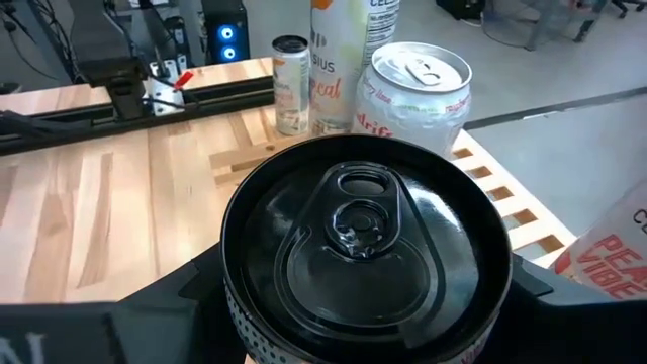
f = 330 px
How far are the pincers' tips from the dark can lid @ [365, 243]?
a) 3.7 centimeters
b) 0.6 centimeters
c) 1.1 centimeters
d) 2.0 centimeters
a) 3.7 centimeters
